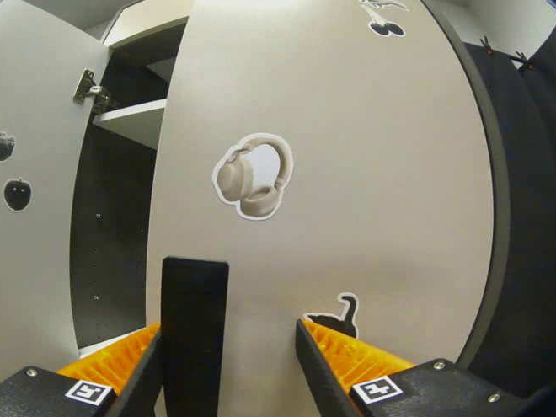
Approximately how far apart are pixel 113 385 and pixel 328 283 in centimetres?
13.6

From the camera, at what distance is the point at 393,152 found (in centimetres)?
16.8

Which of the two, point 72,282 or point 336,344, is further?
point 72,282

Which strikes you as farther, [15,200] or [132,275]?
[132,275]

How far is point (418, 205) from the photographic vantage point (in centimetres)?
16.2

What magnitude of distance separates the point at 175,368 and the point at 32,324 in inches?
11.59

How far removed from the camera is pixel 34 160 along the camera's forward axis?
0.227 metres

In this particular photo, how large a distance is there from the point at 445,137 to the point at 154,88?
514 millimetres

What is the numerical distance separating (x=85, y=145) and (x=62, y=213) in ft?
0.406

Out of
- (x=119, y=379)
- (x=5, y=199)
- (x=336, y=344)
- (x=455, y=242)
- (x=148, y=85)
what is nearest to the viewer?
(x=119, y=379)

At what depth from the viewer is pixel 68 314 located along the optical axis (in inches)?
10.95

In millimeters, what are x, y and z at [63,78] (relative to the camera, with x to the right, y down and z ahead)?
(-293, -211, 244)

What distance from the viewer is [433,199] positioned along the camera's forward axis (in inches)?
6.33

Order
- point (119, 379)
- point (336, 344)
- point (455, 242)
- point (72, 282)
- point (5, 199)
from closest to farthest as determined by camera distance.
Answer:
point (119, 379), point (336, 344), point (455, 242), point (5, 199), point (72, 282)

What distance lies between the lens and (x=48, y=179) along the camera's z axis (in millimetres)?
253

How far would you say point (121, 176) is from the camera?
1.314 feet

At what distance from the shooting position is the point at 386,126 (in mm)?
170

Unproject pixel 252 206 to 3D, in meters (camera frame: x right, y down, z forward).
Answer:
(-0.017, -0.001, 0.175)

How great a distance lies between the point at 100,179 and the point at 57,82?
0.192 meters

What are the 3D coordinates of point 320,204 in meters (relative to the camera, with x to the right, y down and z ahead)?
(0.027, -0.003, 0.170)

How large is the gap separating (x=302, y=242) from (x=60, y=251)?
332 mm

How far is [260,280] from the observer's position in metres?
0.169
